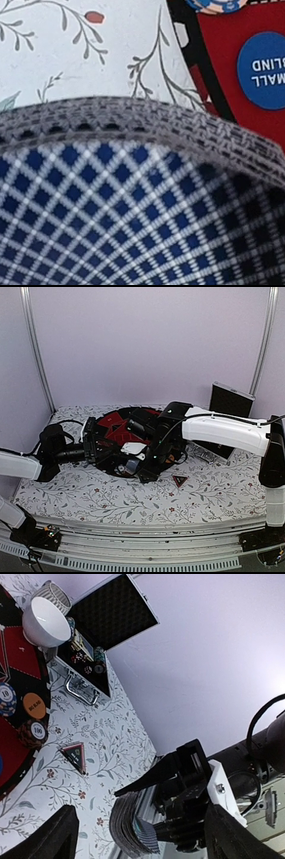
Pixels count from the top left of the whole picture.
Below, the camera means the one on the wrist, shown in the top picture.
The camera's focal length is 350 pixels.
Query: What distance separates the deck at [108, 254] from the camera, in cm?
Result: Around 4.7 centimetres.
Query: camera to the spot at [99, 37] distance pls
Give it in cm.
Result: Around 19.8 centimetres.
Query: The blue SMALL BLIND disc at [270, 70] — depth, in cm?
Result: Around 20.7 centimetres.
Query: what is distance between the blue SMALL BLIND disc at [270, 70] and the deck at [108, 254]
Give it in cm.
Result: Around 19.1 centimetres.
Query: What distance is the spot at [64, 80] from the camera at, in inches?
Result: Around 7.8 inches.
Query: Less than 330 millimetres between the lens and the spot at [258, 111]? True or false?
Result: True.
